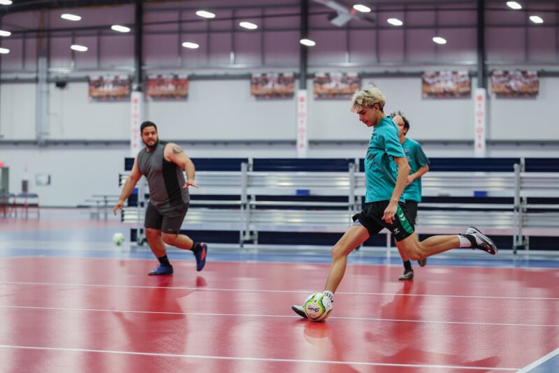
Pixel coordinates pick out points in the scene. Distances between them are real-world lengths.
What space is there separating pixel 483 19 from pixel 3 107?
79.1 feet

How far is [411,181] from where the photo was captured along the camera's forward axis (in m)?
8.82

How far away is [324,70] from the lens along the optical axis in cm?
3253

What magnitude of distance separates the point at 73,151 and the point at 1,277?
2834 centimetres

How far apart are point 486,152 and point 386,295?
81.3 ft

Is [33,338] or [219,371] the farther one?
[33,338]

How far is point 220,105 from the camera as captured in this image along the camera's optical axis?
33.8 m

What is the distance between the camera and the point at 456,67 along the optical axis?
31391 mm

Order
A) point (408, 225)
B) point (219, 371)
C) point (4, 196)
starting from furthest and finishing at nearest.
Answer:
1. point (4, 196)
2. point (408, 225)
3. point (219, 371)

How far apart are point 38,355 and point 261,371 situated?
156 cm

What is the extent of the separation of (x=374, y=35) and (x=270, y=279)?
2449 cm

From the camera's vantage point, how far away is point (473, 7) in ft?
102

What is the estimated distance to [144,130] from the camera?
908 centimetres

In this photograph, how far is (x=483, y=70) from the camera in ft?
101

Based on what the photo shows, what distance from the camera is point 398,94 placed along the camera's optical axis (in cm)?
3212

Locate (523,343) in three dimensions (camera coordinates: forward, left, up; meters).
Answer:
(5.28, -1.80, -1.16)

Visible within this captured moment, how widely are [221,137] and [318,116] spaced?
4.80 m

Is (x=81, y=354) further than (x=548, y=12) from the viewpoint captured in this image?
No

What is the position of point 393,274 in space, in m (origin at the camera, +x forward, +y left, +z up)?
(9.96, -1.60, -1.22)

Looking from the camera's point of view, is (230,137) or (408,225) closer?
(408,225)

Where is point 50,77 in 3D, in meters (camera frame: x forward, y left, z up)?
(36.06, 11.57, 5.53)

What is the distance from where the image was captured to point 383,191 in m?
6.26

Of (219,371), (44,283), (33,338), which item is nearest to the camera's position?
(219,371)
